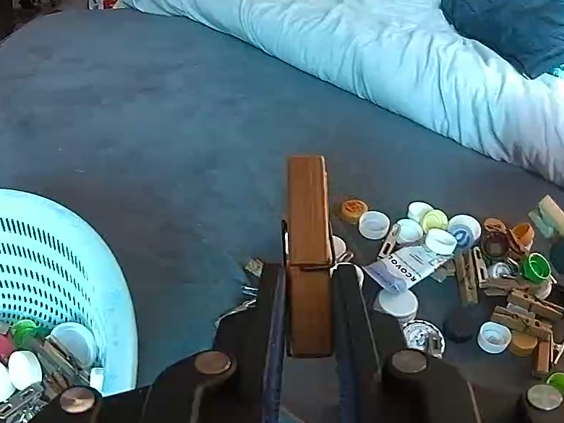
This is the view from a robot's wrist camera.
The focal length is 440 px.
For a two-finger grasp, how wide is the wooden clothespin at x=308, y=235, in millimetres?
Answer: about 12 mm
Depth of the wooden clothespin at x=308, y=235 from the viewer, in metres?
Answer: about 0.123 m
